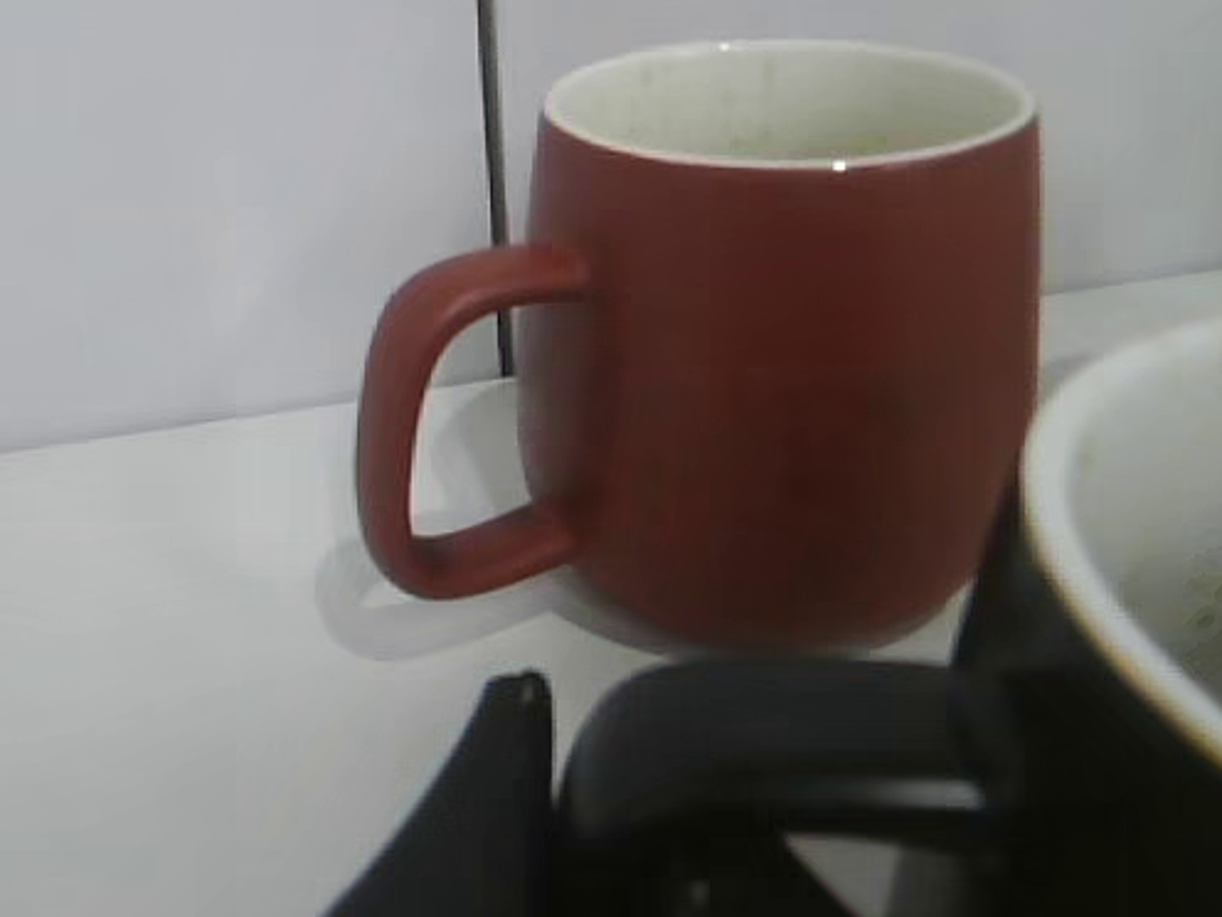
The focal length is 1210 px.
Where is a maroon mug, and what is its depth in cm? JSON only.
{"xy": [787, 336], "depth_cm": 17.3}
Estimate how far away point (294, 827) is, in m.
0.173
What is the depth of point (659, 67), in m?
0.226
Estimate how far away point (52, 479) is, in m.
0.258
